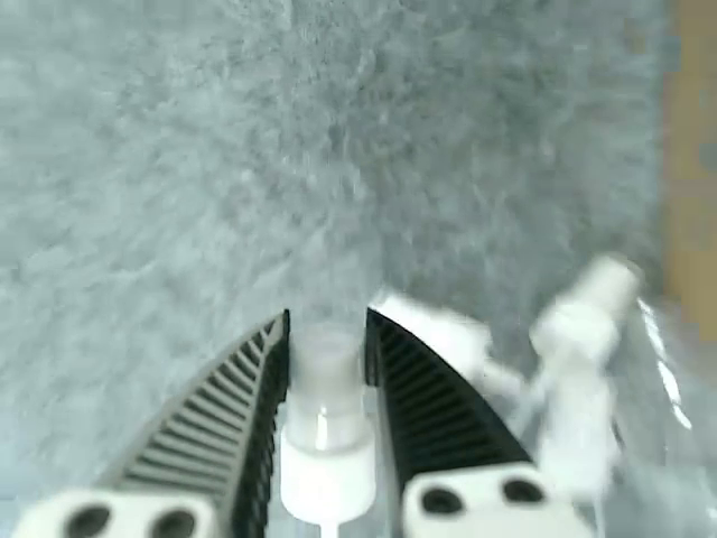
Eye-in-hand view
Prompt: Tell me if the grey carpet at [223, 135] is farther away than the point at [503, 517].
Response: yes

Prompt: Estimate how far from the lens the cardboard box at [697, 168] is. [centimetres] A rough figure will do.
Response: around 16 centimetres

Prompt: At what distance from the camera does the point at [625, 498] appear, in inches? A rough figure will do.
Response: around 8 inches

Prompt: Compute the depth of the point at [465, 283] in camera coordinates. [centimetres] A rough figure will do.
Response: around 18 centimetres

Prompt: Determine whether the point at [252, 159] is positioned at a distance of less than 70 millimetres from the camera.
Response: no

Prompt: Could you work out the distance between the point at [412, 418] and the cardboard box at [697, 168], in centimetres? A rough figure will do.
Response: around 14 centimetres

